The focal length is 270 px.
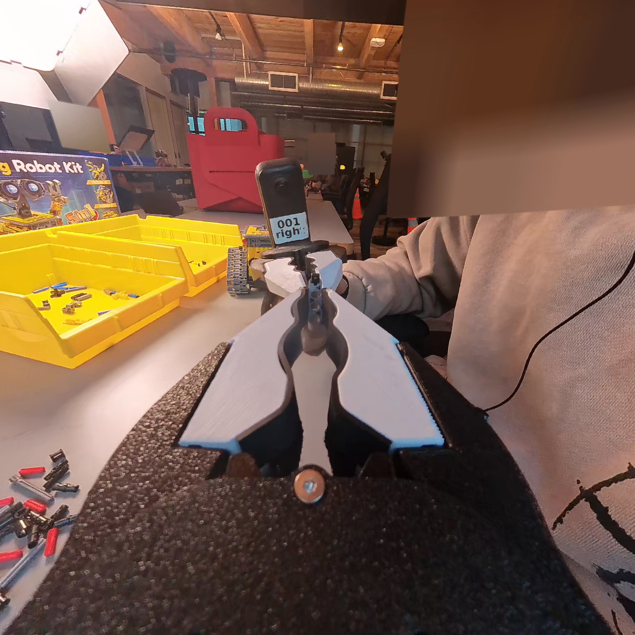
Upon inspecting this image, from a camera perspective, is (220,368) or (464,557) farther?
(220,368)

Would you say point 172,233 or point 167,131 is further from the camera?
point 167,131

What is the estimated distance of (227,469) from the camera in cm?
6.0

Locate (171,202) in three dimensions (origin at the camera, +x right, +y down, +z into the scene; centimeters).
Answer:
(-58.6, -46.1, 107.2)

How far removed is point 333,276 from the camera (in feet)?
0.617

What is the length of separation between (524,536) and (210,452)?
0.065 m

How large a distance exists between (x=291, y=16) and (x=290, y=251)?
4183mm

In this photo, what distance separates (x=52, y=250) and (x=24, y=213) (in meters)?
0.079

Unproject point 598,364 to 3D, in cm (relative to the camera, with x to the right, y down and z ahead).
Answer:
(16.5, 2.8, 15.7)

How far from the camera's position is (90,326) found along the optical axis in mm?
312

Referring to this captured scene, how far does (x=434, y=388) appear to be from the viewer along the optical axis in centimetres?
7.8

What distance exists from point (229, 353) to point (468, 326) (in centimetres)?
25.5

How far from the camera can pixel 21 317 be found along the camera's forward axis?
0.924ft

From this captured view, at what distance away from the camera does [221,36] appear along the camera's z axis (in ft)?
15.927

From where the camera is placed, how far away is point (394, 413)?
2.79 inches

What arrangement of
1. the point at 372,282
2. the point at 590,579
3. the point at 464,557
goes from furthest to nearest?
the point at 372,282
the point at 590,579
the point at 464,557

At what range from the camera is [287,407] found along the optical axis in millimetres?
72

